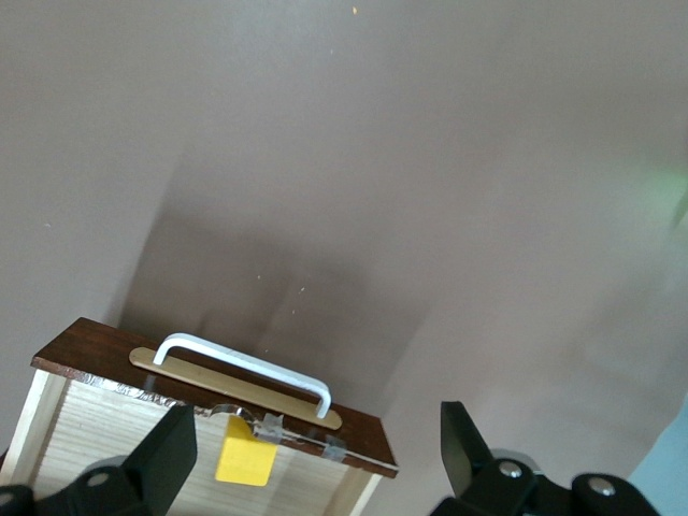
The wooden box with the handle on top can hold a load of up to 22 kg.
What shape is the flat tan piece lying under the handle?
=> A long strip with rounded ends
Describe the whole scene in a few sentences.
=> A wooden box with a dark top and pale sides sits on a plain greyish surface, with a light metal handle and a tan strip on top. A yellow piece is at its front edge, near some bits of tape. Black gripper parts reach in from the bottom of the view, and something light blue shows at the right edge.
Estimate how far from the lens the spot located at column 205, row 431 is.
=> 42.2 cm
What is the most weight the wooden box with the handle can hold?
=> The wooden box can hold up to 22 kg.
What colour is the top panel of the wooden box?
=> The top panel of the box is dark brown.
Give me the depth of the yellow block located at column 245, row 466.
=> 38.2 cm
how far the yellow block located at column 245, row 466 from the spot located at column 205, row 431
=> 6.6 cm
